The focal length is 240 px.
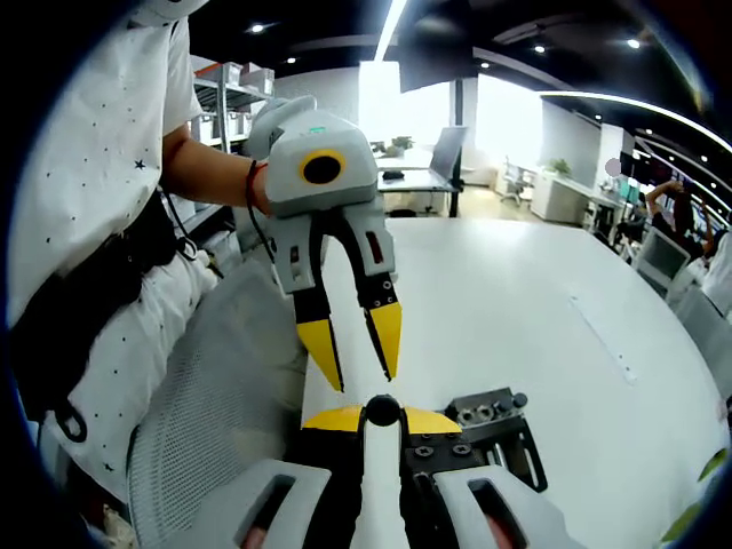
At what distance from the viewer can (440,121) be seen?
353.3 cm

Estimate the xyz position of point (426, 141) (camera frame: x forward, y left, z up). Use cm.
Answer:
(376.6, -89.0, 275.3)

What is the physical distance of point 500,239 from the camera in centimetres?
70.3

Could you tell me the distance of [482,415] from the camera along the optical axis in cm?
22.8

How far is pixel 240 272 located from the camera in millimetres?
311

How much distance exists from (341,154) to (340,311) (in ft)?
1.144

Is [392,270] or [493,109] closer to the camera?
[392,270]

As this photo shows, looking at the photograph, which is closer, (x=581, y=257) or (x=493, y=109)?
(x=581, y=257)

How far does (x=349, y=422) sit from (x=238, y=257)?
131.6cm

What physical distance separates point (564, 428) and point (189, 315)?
1.672ft

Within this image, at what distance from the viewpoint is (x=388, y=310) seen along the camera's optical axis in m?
0.157

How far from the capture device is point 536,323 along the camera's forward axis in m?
0.406

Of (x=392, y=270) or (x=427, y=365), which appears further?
(x=427, y=365)

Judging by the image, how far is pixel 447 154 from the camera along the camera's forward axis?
0.838m

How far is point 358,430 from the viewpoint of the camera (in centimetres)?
8.0

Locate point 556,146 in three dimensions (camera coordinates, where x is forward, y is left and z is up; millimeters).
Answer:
(3494, -3899, 3157)

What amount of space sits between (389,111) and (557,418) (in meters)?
4.689

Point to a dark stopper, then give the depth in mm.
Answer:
(383, 408), 116 mm
